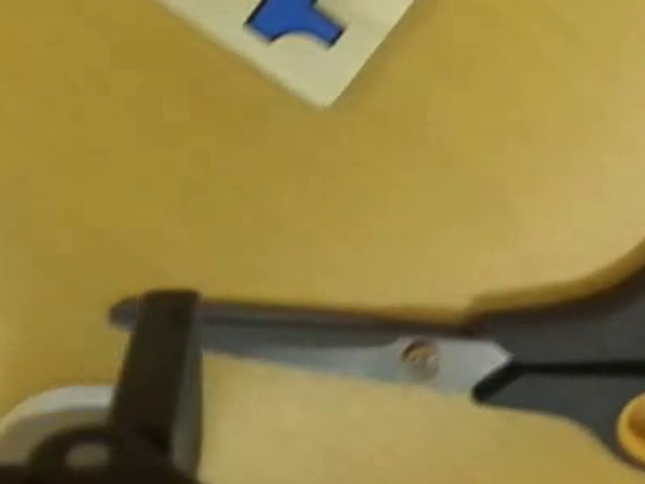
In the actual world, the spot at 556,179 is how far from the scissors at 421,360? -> 59 millimetres
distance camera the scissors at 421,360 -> 317 millimetres
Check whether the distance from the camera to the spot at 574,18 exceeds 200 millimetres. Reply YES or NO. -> YES
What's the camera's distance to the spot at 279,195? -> 303 millimetres
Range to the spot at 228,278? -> 314 millimetres
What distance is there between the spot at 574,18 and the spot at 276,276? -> 99 millimetres
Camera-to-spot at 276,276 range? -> 314 millimetres
